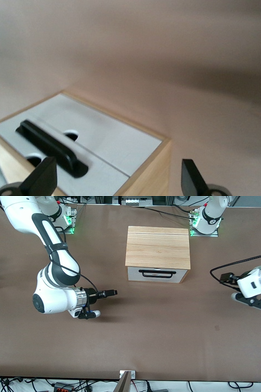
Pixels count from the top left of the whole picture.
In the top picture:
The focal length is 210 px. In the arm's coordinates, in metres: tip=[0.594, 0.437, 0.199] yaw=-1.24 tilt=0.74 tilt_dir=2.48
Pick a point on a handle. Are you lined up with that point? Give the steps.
Handle: pixel (48, 144)
Where the gripper would land if lowered vertically: (210, 73)
Error right in the picture ≈ -0.208 m
Error up in the picture ≈ -0.135 m
Picture right, in the arm's axes = (cos(yaw), sin(yaw)) = (cos(-1.24), sin(-1.24)) = (0.325, -0.946)
Picture up, in the arm's axes = (-sin(yaw), cos(yaw)) = (0.946, 0.325)
Move = error right × picture right + error up × picture up = -0.208 × (0.325, -0.946) + (-0.135) × (0.946, 0.325) = (-0.195, 0.153) m
New position = tip + move = (0.594, 0.437) + (-0.195, 0.153) = (0.399, 0.590) m
Length of the move = √((-0.195)² + 0.153²) = 0.248 m
Lined up (within 0.02 m)? 0.248 ≥ 0.02, so no
